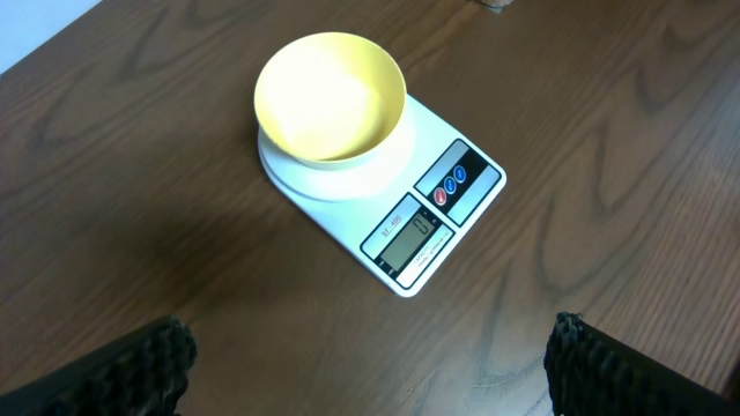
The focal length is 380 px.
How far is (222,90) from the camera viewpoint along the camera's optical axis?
39.1 cm

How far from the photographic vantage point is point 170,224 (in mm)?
342

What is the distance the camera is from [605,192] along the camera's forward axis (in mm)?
360

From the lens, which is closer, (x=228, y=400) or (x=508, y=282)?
(x=228, y=400)

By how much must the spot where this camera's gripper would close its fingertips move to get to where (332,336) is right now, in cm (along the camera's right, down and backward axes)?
(-3.3, 7.3, -21.7)

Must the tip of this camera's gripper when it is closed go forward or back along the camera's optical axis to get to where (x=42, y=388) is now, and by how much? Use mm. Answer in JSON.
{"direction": "back", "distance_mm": 39}

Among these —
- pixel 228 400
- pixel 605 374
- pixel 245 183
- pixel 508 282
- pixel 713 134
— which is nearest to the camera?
pixel 605 374

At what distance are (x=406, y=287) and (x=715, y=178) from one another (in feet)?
1.079

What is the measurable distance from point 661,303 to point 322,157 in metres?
0.323

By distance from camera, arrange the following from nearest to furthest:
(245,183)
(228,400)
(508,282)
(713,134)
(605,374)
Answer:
(605,374), (228,400), (508,282), (245,183), (713,134)

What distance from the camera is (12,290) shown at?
0.321m

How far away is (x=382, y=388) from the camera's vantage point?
300 millimetres

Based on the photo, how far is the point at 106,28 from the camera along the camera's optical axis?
1.362ft

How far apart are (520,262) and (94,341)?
1.214 ft

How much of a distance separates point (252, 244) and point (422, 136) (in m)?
0.184

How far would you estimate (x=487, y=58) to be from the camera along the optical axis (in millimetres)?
410

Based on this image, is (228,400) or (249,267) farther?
(249,267)

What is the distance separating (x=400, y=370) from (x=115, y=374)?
26.8 centimetres

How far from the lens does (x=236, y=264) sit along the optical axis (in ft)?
1.086

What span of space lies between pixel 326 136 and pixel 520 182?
190 mm

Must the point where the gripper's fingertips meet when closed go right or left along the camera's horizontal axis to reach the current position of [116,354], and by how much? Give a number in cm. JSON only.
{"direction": "left", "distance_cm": 4.6}

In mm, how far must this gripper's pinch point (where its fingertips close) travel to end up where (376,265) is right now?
219

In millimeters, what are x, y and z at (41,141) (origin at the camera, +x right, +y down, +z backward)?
(-330, -66, -368)

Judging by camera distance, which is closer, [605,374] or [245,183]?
[605,374]

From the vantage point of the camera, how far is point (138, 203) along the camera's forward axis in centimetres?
34.8

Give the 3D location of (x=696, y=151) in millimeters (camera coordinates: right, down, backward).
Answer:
(327, -57, -376)

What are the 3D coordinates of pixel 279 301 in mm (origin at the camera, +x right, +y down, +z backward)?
(-81, 79, -321)
